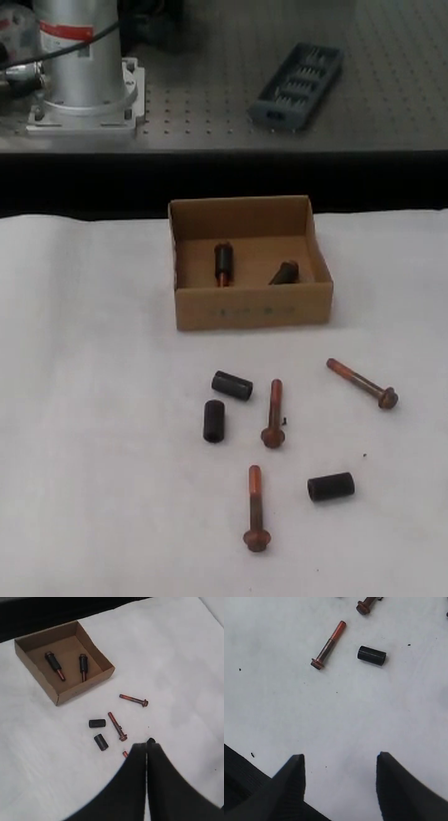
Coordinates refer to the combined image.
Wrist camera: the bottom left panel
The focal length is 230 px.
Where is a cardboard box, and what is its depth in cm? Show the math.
Pixel: (83, 688)
Edge pixels: (35, 679), (89, 637)
Size in the image = sqrt((89 - 35)^2 + (679 - 637)^2) = 68 px
True size ≈ 15.1 cm
Distance from the camera = focal length * true size / size in the image = 230 * 15.1 / 68 = 51.1 cm
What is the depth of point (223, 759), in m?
0.600
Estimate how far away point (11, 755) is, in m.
0.411
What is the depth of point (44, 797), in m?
0.407
